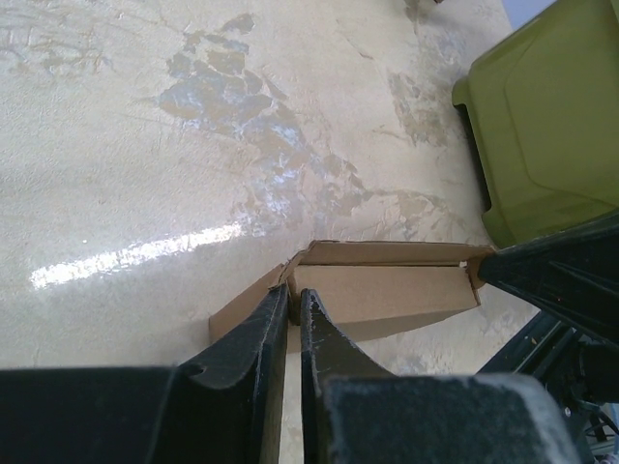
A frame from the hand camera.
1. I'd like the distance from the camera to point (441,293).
19.5 cm
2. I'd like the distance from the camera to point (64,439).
3.0 cm
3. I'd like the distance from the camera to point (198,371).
6.9 cm
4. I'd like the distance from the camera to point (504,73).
37.4 cm
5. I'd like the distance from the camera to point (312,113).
29.6 cm
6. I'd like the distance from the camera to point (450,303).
19.6 cm
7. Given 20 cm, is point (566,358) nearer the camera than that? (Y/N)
N
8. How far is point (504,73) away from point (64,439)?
44.0 cm
